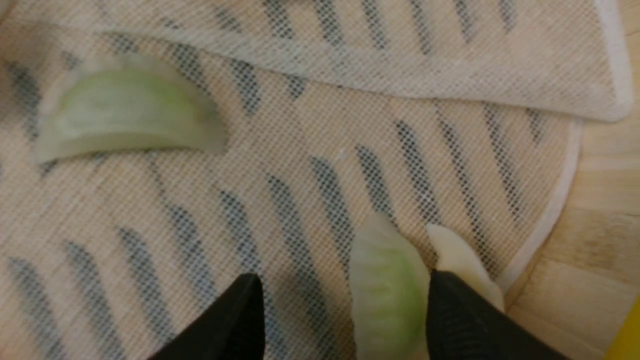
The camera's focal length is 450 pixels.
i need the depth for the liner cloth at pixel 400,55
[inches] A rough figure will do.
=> 5 inches.
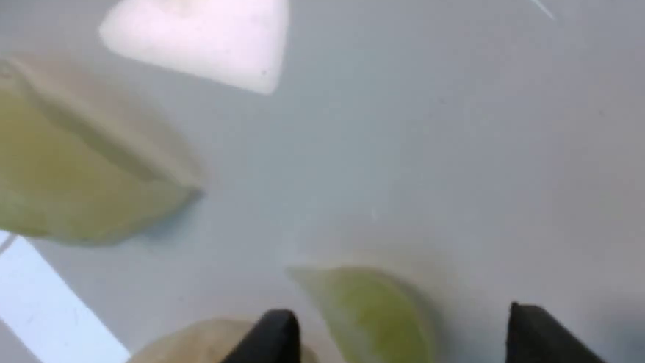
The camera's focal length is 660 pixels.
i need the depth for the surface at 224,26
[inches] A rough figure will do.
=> 6 inches.
